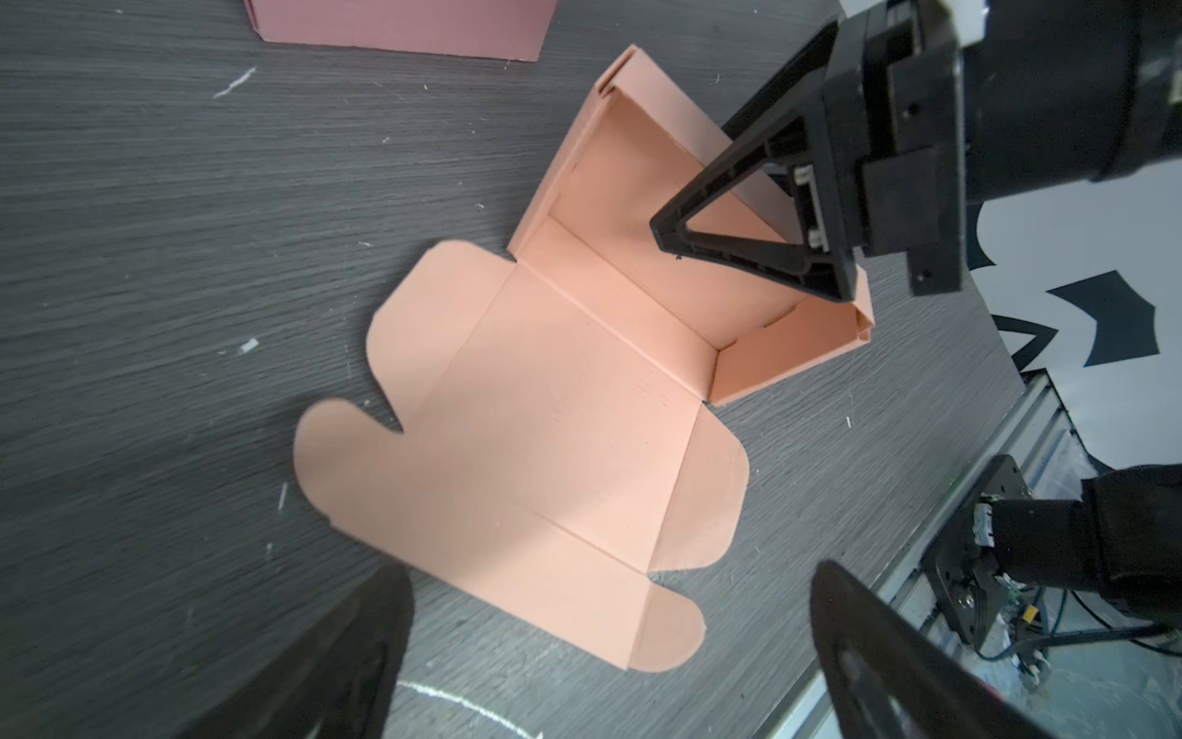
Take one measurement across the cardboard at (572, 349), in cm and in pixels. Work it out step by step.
Actual size ≈ 22.2 cm
Opposite edges: (431, 249), (747, 473)
Size in pixels = √((747 - 431)² + (473 - 249)²) = 387 px
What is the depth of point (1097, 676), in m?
0.388
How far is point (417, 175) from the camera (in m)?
0.215
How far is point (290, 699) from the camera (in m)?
0.062
